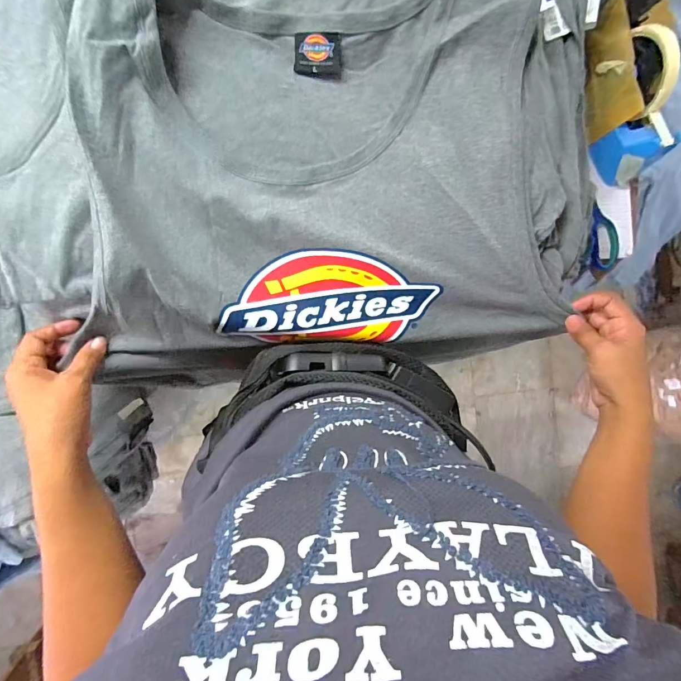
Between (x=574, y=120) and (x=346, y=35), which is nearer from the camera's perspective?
(x=346, y=35)

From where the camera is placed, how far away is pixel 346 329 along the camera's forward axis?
0.42m

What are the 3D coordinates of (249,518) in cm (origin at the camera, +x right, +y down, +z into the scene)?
(-4.6, 9.1, 19.5)

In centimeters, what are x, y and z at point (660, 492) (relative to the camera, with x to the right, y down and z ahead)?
(126.7, 59.9, 146.0)

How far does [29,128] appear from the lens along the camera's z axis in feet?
1.11

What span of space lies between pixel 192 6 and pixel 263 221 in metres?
0.18

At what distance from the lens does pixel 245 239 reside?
380 millimetres

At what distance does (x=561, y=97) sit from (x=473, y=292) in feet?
0.66

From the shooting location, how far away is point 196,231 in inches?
14.38

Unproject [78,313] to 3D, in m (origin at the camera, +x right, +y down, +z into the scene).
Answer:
(-0.255, -0.026, 0.379)

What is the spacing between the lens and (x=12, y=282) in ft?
1.13

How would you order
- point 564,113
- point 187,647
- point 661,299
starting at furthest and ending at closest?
point 661,299, point 564,113, point 187,647

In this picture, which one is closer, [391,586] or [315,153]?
[391,586]

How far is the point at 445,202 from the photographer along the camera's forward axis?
0.37 metres

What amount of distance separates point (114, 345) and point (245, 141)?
9.36 inches

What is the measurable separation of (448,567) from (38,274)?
397mm

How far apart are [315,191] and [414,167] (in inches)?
3.81

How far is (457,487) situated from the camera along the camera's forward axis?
0.21 metres

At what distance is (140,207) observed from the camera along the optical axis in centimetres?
34.5

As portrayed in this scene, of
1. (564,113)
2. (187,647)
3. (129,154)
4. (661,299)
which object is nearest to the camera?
(187,647)

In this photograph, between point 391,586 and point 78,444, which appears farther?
point 78,444

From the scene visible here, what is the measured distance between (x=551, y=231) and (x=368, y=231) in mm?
179

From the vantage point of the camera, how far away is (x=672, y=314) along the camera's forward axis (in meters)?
1.40
